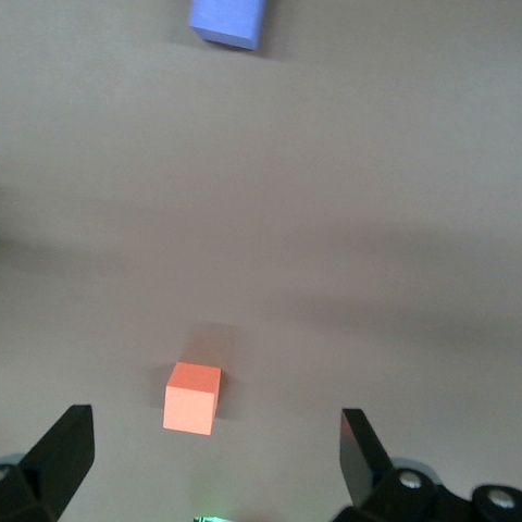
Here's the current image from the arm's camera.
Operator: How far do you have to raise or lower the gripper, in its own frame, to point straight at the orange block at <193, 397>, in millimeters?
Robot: 145 millimetres down
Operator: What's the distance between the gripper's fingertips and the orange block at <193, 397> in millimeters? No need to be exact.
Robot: approx 370 millimetres
